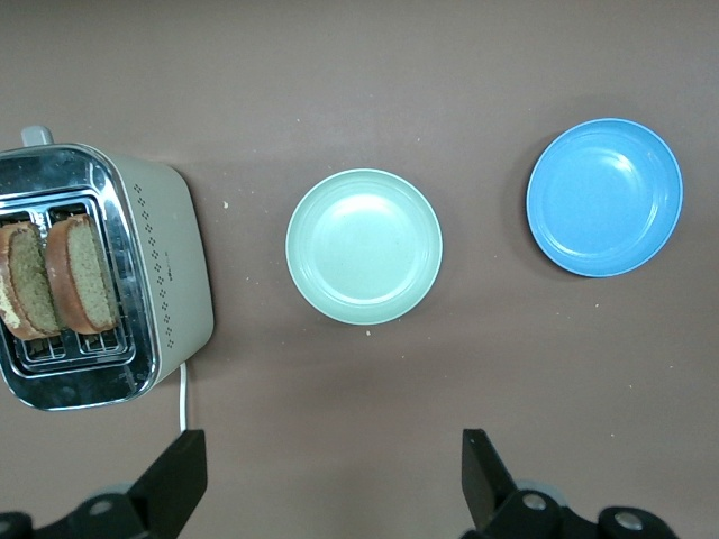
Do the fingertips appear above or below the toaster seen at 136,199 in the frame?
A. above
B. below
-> B. below
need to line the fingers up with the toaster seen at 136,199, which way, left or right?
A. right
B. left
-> B. left
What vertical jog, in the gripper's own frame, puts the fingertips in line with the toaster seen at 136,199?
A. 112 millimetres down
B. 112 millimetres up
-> B. 112 millimetres up
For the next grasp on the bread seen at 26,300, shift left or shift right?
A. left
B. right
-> A. left
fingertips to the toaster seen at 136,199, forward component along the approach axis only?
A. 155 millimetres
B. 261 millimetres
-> B. 261 millimetres
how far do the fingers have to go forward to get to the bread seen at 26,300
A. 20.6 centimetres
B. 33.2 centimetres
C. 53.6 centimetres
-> A. 20.6 centimetres
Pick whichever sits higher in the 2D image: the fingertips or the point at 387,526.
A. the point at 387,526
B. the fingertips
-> B. the fingertips
